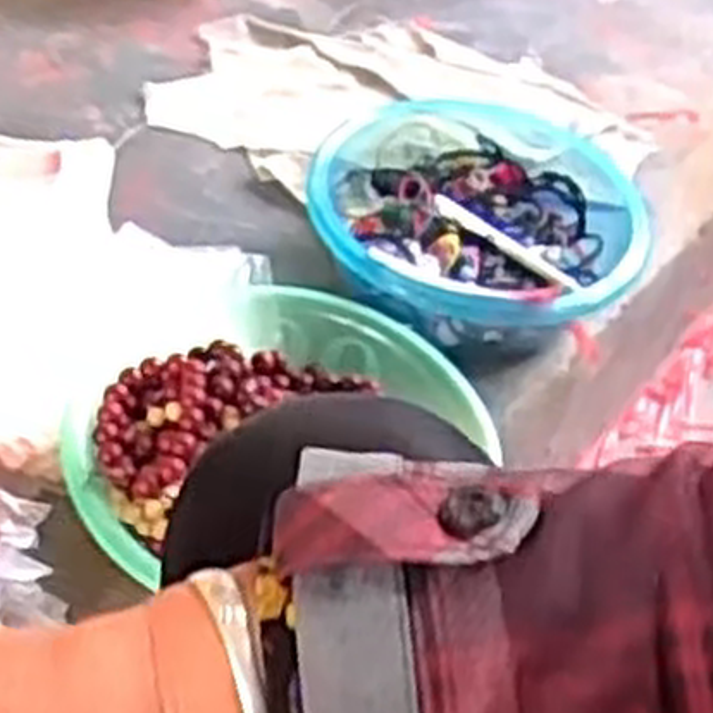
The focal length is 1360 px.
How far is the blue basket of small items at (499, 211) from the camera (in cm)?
95.8
